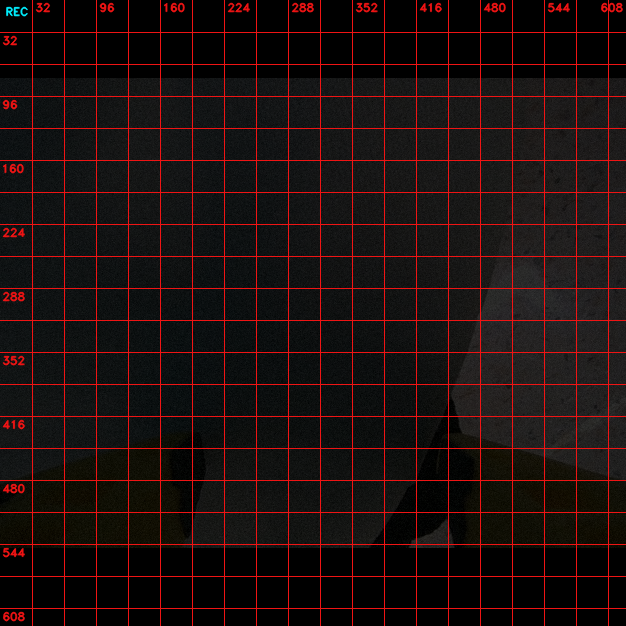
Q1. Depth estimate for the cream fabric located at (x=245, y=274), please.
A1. 0.094m

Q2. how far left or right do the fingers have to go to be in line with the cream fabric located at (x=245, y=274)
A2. 0.018m to the left

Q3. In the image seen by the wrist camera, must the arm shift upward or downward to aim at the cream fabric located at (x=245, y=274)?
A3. Up

